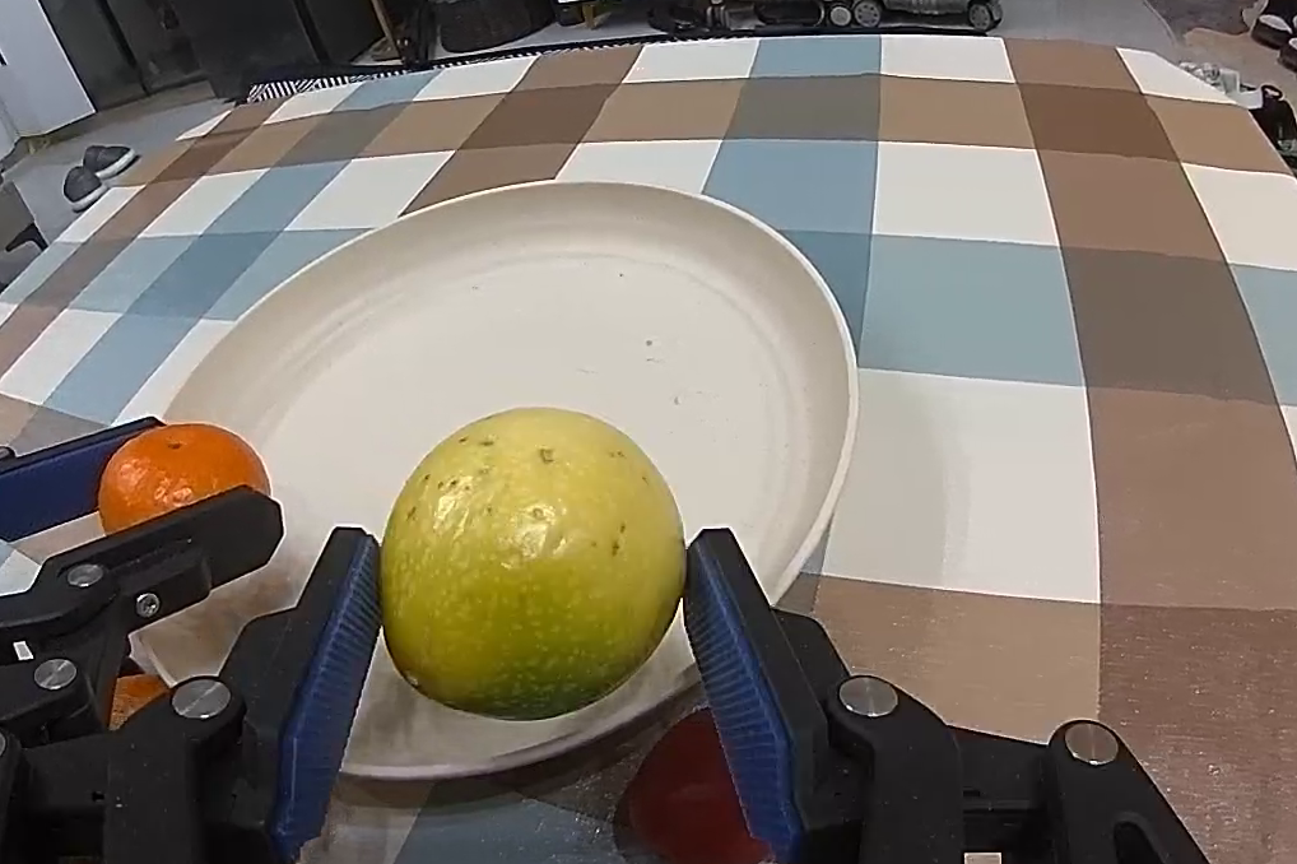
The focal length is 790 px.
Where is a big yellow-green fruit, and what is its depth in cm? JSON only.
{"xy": [533, 548], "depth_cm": 10.1}
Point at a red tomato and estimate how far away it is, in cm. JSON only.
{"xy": [682, 802], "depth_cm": 11.1}
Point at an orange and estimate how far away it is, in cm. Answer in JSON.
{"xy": [164, 468], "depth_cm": 16.0}
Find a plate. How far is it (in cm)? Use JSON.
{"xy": [660, 312], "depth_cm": 23.1}
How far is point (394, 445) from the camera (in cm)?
22.3
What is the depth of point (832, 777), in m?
0.068
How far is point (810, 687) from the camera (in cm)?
8.0
